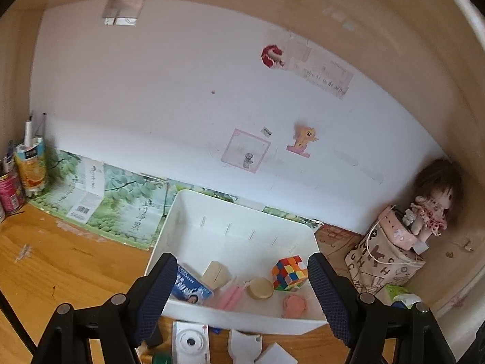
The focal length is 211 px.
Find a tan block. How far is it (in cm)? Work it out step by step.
Position in the image: (217, 273)
Opposite edges: (206, 267), (224, 285)
Apparent span = sqrt((224 - 206)^2 + (285 - 267)^2) = 25 px
Real span ≈ 4.5 cm
Distance = focal length * real span / apparent span = 211 * 4.5 / 25 = 38.0 cm
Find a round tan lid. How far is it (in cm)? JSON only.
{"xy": [260, 287], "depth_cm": 38.4}
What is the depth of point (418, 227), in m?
0.389
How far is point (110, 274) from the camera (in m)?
0.302
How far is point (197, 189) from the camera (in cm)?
42.5
